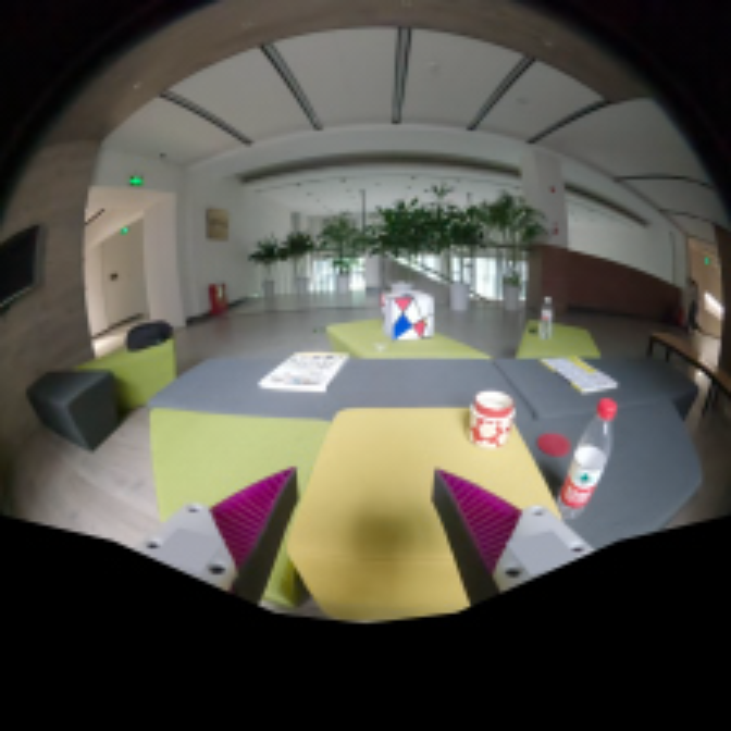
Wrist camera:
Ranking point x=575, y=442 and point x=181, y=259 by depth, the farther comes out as point x=181, y=259.
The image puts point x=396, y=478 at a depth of 0.5 meters.
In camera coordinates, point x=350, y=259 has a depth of 6.2 meters.
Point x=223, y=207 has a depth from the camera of 4.8 meters.
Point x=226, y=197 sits 4.8 meters from the camera.
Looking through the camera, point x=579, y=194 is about 4.4 meters away.
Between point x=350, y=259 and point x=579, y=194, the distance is 6.1 meters.
